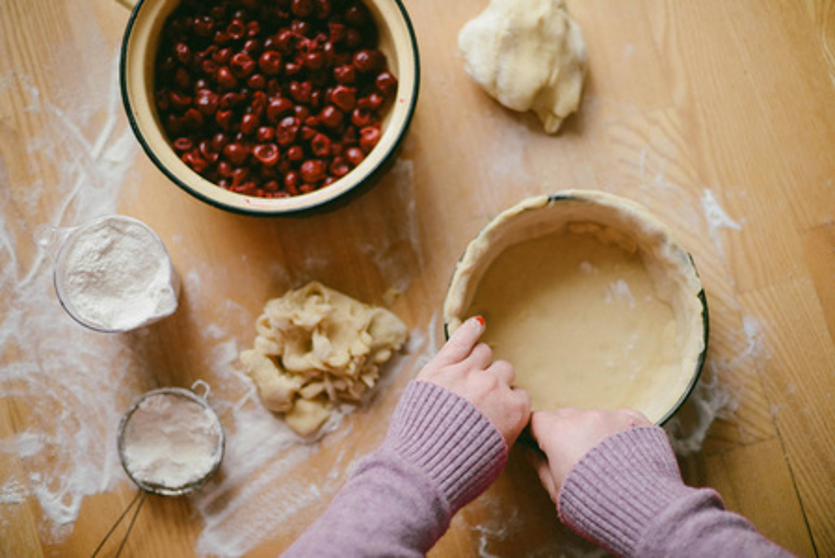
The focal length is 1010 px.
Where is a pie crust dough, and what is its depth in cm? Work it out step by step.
Location: (586, 304)
Endpoints: (473, 240), (700, 365)
Span in pixels = sqrt((700 - 473)^2 + (365 - 240)^2) = 259 px
True span: about 19.3 cm
Depth = focal length * true span / span in pixels = 1010 * 19.3 / 259 = 75.3 cm
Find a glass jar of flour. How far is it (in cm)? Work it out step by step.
Location: (114, 274)
Endpoints: (53, 231), (175, 304)
Span in pixels = sqrt((175 - 53)^2 + (304 - 231)^2) = 142 px
True span: about 10.4 cm
Depth = focal length * true span / span in pixels = 1010 * 10.4 / 142 = 74.0 cm
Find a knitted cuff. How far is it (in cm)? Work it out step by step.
Location: (447, 441)
Endpoints: (402, 397), (490, 484)
Span in pixels = sqrt((490 - 402)^2 + (484 - 397)^2) = 124 px
True span: about 8.4 cm
Depth = focal length * true span / span in pixels = 1010 * 8.4 / 124 = 68.4 cm
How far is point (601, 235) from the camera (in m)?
0.753
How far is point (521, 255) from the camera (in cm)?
76.2
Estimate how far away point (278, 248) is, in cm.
78.4
